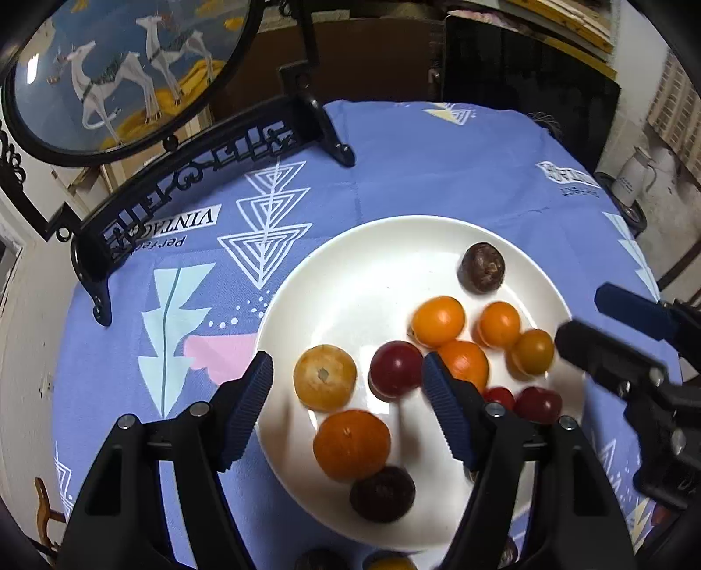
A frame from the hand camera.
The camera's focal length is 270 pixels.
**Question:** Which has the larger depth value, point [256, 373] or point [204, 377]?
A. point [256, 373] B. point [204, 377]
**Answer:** B. point [204, 377]

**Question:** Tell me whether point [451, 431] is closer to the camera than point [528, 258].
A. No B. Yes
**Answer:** B. Yes

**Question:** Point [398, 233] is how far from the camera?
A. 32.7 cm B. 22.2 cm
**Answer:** B. 22.2 cm

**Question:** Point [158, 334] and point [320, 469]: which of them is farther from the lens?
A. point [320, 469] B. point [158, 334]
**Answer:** B. point [158, 334]

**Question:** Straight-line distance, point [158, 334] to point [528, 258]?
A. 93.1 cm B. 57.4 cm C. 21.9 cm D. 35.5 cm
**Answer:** D. 35.5 cm

